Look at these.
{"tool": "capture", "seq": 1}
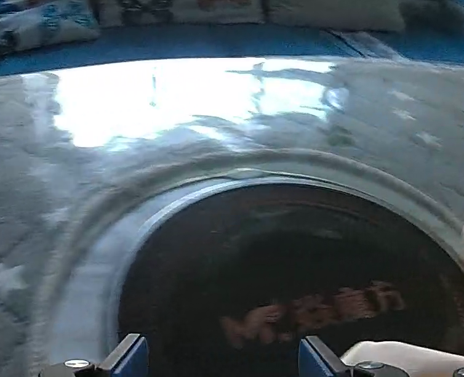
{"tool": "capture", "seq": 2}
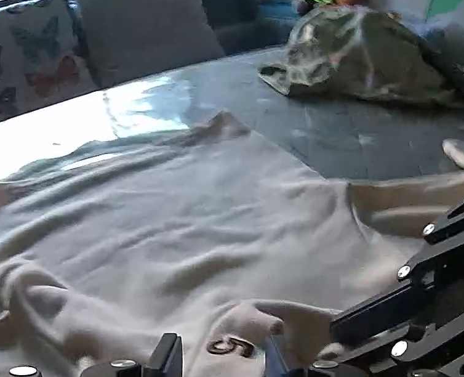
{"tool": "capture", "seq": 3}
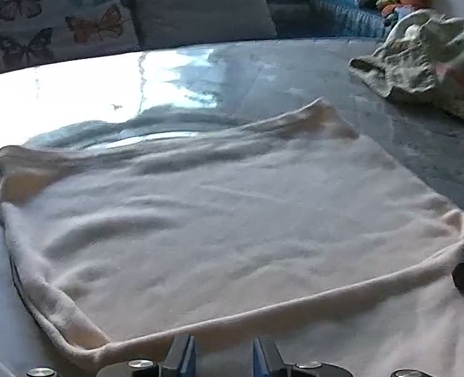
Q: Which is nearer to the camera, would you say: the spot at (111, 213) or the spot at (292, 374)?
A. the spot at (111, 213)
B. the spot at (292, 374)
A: B
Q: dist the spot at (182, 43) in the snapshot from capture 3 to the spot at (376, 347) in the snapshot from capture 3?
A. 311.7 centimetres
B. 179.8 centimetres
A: B
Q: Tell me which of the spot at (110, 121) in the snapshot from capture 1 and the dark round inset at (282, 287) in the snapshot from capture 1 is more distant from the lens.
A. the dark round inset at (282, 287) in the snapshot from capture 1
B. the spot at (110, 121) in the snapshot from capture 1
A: B
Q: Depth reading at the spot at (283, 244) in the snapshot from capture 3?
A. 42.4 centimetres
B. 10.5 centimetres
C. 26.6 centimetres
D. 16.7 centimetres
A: C
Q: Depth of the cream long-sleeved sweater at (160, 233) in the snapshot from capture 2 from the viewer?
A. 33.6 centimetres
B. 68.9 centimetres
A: A
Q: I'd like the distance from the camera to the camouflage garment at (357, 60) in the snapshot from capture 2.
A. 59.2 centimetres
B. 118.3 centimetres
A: A
